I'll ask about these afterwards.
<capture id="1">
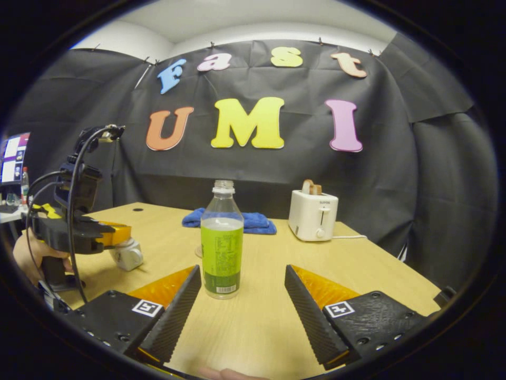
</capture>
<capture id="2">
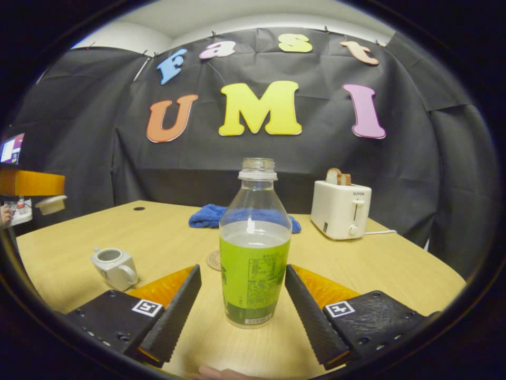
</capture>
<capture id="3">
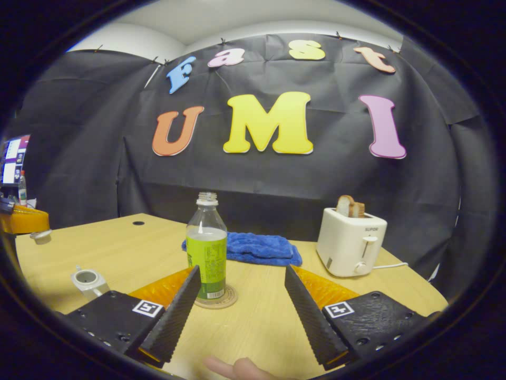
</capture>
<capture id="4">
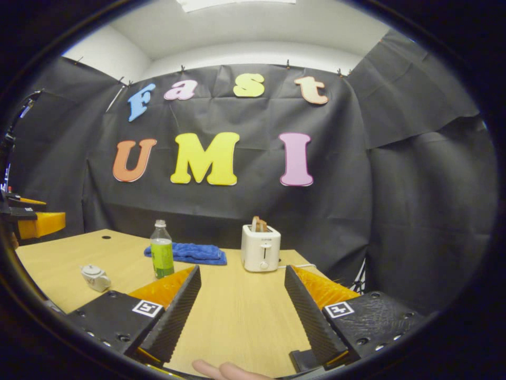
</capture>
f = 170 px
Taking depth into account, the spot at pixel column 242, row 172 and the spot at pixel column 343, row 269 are 79.7 centimeters apart.
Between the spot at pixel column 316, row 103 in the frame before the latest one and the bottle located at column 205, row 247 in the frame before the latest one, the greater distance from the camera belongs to the spot at pixel column 316, row 103 in the frame before the latest one.
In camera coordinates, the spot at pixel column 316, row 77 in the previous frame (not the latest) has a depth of 56.7 centimeters.
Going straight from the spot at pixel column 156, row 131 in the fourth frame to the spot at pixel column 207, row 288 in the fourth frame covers 102.0 centimeters.
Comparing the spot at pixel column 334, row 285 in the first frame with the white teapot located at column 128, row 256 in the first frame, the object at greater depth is the white teapot located at column 128, row 256 in the first frame.
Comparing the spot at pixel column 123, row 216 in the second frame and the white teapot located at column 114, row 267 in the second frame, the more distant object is the spot at pixel column 123, row 216 in the second frame.
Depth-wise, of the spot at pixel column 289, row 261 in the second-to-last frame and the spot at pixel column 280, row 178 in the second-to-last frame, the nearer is the spot at pixel column 289, row 261 in the second-to-last frame.
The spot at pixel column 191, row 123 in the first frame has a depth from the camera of 84.2 centimeters.
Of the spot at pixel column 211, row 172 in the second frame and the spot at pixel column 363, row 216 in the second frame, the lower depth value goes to the spot at pixel column 363, row 216 in the second frame.
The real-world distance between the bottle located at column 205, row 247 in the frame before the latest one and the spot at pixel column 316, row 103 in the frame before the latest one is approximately 67.0 centimeters.
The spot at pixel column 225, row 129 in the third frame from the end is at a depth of 70.2 centimeters.
